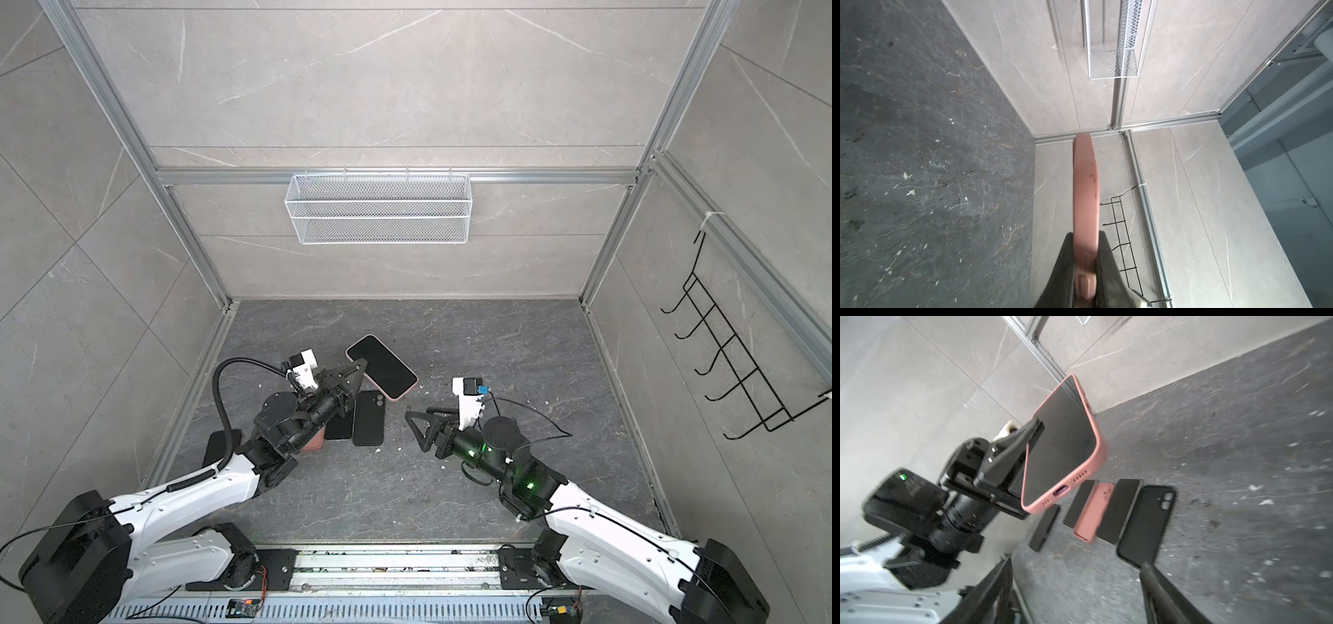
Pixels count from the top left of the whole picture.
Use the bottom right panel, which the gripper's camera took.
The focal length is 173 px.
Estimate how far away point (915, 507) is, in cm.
19.3
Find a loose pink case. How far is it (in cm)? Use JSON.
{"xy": [1093, 513], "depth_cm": 44.5}
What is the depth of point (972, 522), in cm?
20.5
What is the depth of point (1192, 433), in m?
0.371
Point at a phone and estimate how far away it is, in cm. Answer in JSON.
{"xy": [1061, 441], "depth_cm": 13.2}
